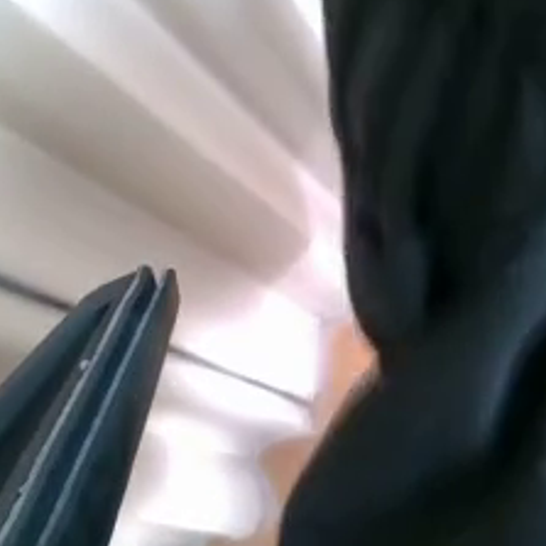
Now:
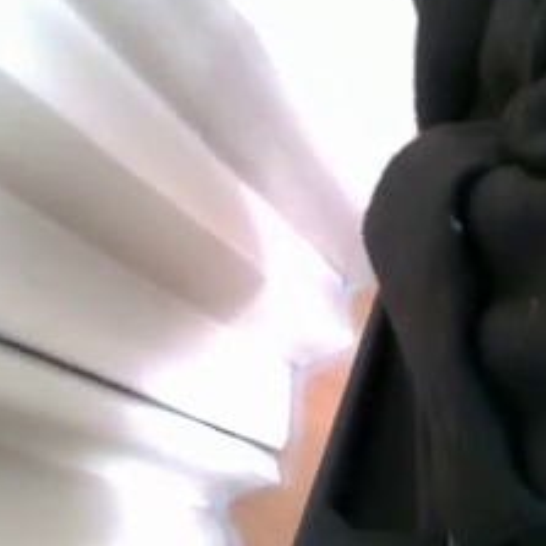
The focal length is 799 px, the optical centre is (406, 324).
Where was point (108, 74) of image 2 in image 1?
[133, 23]
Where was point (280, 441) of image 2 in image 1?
[309, 393]
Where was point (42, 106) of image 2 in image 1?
[70, 57]
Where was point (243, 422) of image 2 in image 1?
[274, 375]
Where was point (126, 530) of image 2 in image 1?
[157, 474]
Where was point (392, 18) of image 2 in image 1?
out of view
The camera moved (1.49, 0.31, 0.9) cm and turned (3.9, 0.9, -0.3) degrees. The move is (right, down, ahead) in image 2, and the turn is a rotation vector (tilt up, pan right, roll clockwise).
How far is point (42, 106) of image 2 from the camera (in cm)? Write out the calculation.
Same point in image 1: (70, 57)
Lens distortion: small
Without the rotation = (70, 57) rotated by (-3.9, -0.9, 0.3) degrees = (63, 113)
Shift in x = 63 − 42 = 21 px
Pixels from centre = 63 − 406 = -343 px
Depth = (focal length × move right − pixels from centre × move ahead) / shift = (799 × 1.49 − (-343) × 0.9) / 21 = (1190.51 − (-308.7)) / 21 = 1499.21 / 21 = 71.4 cm
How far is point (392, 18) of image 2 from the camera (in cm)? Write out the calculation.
Same point in image 1: out of view, so can't triangulate
Depth by eye ≈ 111.5 cm
